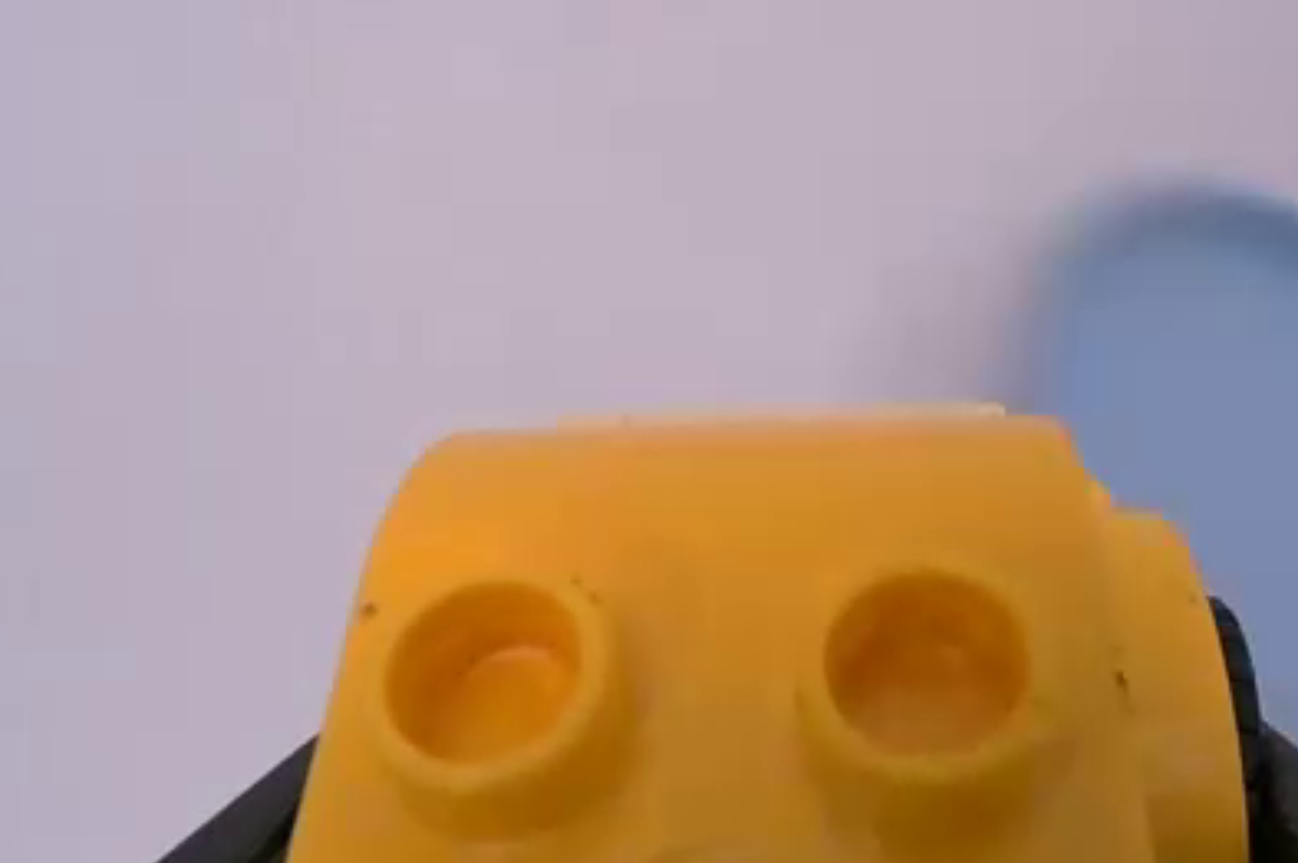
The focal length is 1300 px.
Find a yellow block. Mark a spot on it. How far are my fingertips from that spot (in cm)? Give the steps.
Where the fingertips would meet: pixel (781, 798), depth ≈ 9.5 cm
Yellow block: pixel (772, 755), depth ≈ 6.2 cm
Ahead = object depth − fingertip depth = 6.2 − 9.5 = -3.3 cm
Right of the fingertips ≈ -0.1 cm
Down from the fingertips ≈ -1.4 cm
Total distance = √(ahead² + right² + down²) = √((-3.3)² + (-0.1)² + (-1.4)²) = 3.6 cm
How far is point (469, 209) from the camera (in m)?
0.222
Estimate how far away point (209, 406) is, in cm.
19.8
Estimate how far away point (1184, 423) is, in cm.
21.4
